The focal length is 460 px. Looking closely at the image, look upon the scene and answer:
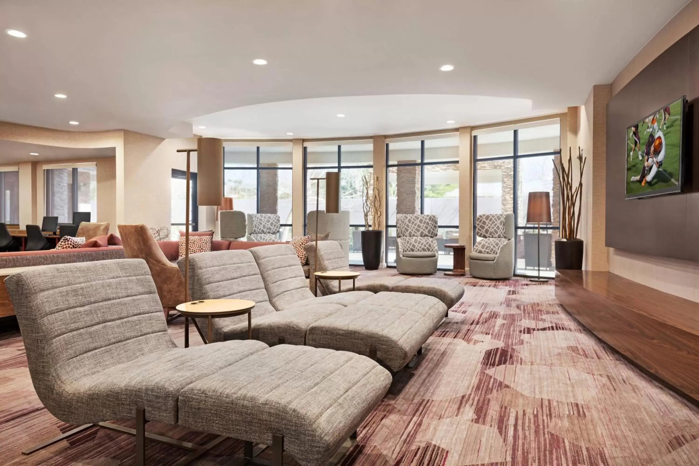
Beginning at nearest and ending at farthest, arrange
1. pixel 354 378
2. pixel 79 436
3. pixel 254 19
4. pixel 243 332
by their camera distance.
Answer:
1. pixel 354 378
2. pixel 79 436
3. pixel 243 332
4. pixel 254 19

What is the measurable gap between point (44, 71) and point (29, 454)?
214 inches

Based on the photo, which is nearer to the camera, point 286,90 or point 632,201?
point 632,201

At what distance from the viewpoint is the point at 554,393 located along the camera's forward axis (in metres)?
2.76

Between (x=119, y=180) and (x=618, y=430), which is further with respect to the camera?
(x=119, y=180)

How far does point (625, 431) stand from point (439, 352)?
1.52 metres

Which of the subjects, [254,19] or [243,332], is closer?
[243,332]

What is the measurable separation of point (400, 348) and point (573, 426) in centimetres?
94

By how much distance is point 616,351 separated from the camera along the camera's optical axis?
369cm

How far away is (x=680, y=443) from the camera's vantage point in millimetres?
2139

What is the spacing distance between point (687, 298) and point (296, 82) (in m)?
4.90

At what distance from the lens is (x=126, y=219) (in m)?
9.25

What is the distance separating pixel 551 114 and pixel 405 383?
7.24m

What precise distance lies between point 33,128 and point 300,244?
279 inches

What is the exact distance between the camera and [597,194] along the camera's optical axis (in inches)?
241

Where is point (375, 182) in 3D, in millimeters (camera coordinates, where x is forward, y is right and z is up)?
(10906, 611, 1191)

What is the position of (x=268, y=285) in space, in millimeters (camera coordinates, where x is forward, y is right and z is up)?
(3578, -630, -411)

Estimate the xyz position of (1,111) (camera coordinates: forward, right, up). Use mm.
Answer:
(7953, -6029, 2102)

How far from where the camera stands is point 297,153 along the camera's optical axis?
11.5 m

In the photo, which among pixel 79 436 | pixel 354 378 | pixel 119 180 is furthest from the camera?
pixel 119 180

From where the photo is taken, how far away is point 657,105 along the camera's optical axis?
13.8 ft

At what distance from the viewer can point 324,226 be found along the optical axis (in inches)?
377

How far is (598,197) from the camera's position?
241 inches
